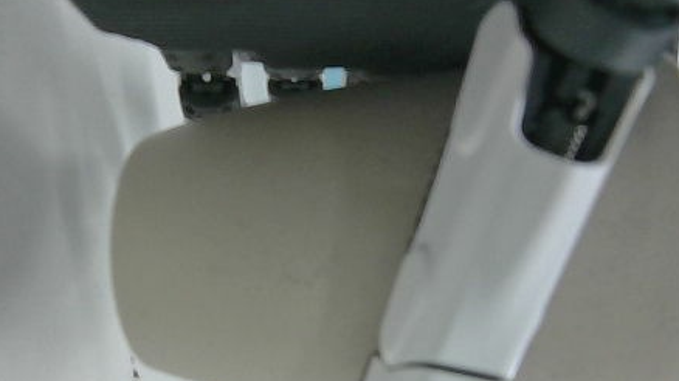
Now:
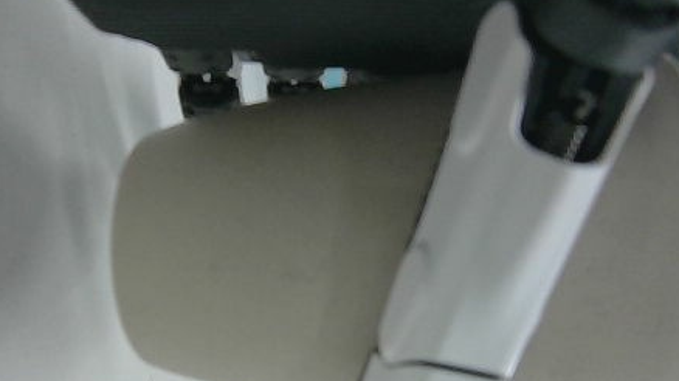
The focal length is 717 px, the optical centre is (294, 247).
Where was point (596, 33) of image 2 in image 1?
on the gripper
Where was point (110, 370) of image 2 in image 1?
[85, 340]
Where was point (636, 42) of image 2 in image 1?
on the gripper
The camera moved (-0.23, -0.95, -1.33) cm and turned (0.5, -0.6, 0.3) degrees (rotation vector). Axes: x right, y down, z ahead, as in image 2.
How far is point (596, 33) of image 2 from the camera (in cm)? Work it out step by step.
In image 1: it moves with the camera, so can't triangulate
Depth ≈ 6.8 cm
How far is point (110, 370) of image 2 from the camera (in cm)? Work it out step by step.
In image 1: (85, 340)
Lens distortion: small
Corrected for the turn = (85, 340) rotated by (-0.5, 0.6, -0.3) degrees = (93, 347)
Shift in y = 347 - 370 = -23 px
Pixels from centre = 347 - 247 = 100 px
Depth = (focal length × move down - pixels from centre × move ahead) / shift = (717 × (-0.95) - 100 × (-1.33)) / (-23) = (-681.15 - (-133)) / (-23) = -548.15 / (-23) = 23.8 cm
